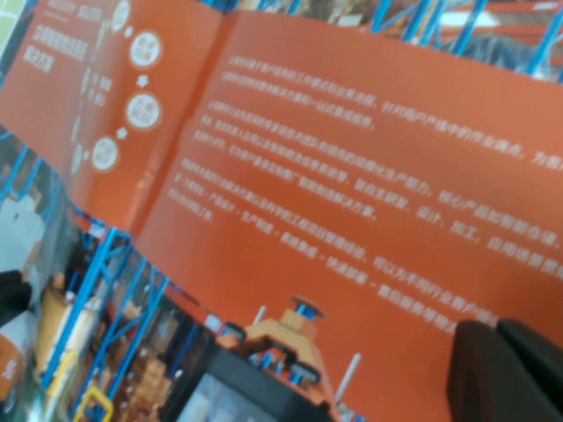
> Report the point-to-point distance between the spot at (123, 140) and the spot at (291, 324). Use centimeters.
Roughly 9.7 centimetres
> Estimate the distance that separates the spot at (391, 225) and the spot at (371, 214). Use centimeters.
Roughly 0.6 centimetres
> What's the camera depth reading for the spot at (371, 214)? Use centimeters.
Roughly 13.9 centimetres
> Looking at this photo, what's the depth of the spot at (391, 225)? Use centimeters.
Roughly 13.5 centimetres
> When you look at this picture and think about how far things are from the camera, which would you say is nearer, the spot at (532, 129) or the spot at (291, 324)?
The spot at (532, 129)
